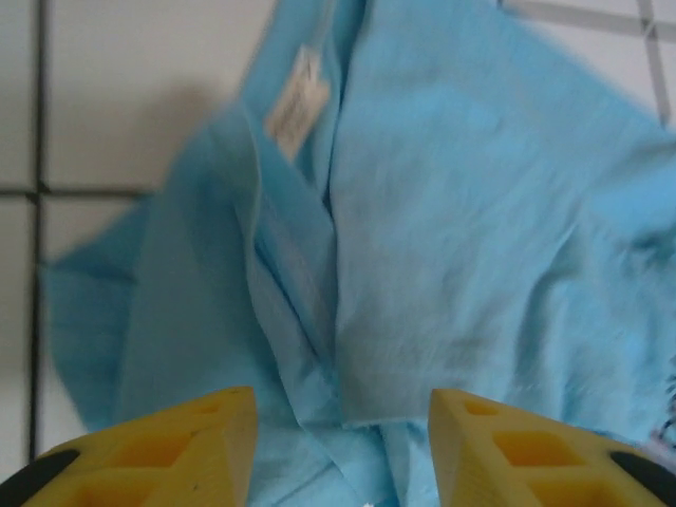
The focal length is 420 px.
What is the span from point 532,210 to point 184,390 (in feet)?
0.55

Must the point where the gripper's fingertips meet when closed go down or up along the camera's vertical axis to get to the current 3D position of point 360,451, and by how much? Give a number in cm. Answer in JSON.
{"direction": "down", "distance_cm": 3.8}

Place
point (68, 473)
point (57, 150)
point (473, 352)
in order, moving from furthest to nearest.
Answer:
point (473, 352)
point (57, 150)
point (68, 473)

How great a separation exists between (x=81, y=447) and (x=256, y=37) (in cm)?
15.8

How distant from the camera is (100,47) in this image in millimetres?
151

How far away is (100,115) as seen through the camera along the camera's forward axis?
14.8cm

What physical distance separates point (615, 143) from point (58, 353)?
10.48 inches

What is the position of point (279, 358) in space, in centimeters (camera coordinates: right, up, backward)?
(-2.1, -3.7, -15.2)

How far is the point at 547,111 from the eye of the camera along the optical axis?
20.7 centimetres

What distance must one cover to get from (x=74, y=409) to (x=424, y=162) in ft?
0.52

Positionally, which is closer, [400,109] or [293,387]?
[293,387]

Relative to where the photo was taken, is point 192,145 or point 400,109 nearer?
point 192,145

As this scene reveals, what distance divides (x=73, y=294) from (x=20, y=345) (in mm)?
21

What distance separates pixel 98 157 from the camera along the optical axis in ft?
0.48

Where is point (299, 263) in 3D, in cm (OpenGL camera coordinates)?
(-1.4, -0.3, -16.0)

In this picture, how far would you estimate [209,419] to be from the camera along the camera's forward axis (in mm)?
75

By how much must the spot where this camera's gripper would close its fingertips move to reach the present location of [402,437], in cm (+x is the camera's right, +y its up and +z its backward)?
(2.3, -3.3, -5.9)

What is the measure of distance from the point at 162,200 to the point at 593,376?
200 millimetres

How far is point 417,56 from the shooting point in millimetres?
190

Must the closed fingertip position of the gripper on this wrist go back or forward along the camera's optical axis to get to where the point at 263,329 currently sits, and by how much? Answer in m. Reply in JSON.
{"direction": "forward", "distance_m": 0.058}

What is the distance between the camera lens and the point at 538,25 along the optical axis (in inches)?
8.44

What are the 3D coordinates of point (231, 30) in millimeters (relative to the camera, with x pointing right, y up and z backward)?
(-42, 91, -167)

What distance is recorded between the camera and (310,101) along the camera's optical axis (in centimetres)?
17.1

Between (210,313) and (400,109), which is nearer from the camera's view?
(210,313)

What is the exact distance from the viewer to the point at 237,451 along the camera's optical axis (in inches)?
3.10

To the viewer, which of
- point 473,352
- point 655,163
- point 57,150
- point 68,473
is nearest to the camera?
point 68,473

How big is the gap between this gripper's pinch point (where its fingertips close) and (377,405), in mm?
68
